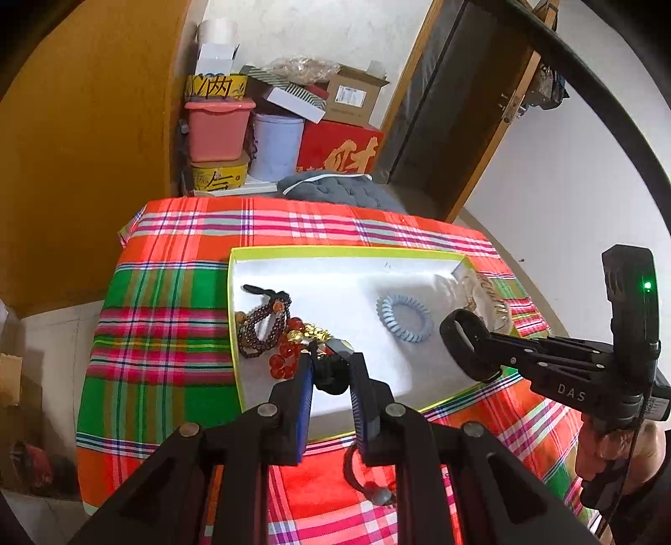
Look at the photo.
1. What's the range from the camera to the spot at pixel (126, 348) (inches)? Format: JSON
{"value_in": 5.7}
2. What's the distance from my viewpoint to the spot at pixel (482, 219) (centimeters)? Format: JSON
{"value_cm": 170.4}
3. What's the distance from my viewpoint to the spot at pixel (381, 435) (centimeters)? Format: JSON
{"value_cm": 6.9}
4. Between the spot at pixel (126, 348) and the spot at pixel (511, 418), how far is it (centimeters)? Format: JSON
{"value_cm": 35.3}
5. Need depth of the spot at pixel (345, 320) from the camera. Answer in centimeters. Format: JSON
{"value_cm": 21.8}
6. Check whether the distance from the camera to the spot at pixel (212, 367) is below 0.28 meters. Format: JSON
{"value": true}
